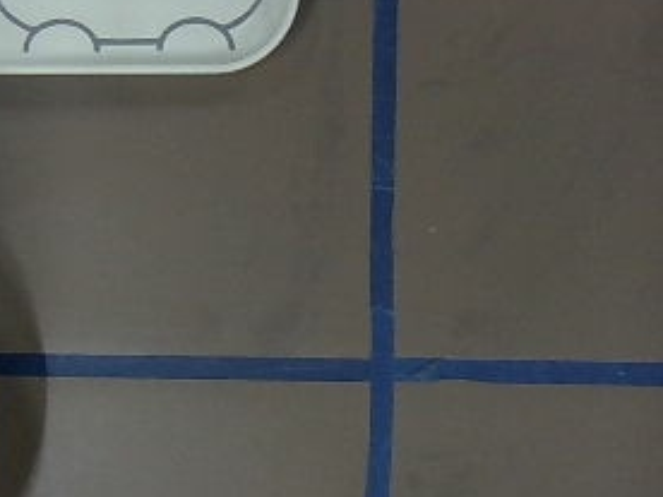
> From where this photo was taken, how far away is pixel (632,135)?
474 mm
> Report the depth value at pixel (214,234).
470 mm
> Based on this photo, what's the distance between pixel (13,27) and pixel (49,238)?
89 mm
